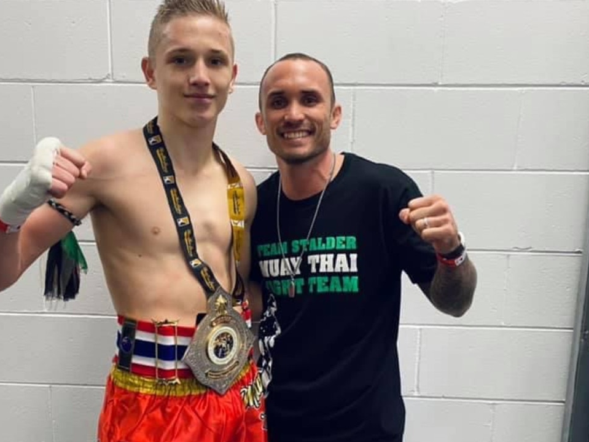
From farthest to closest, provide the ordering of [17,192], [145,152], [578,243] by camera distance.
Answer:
[578,243]
[145,152]
[17,192]

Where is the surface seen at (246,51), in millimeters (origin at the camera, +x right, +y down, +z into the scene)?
(-117, -411, 1190)

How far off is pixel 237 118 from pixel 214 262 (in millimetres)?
438

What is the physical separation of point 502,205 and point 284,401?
2.35ft

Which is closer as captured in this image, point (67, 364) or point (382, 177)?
point (382, 177)

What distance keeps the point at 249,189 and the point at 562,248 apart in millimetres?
806

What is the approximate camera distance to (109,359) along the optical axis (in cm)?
131

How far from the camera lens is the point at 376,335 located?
102 centimetres

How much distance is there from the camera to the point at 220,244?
96cm

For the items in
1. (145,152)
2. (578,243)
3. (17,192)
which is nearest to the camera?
(17,192)

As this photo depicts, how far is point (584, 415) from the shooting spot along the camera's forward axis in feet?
4.33

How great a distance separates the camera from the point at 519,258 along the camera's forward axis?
128cm

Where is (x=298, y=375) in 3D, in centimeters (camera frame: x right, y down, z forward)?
(1, 32, 102)

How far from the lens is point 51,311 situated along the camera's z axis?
1281 mm

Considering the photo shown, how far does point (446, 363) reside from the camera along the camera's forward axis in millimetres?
1320

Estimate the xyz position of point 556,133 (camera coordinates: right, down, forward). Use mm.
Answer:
(632, -211, 1228)

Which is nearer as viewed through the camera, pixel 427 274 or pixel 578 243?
pixel 427 274

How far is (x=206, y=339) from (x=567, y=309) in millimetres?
948

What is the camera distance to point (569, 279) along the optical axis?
1.29m

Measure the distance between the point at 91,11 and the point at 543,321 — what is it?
4.50 feet

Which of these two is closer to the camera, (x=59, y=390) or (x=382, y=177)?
(x=382, y=177)

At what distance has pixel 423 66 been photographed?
3.95 ft

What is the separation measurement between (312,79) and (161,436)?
721 mm
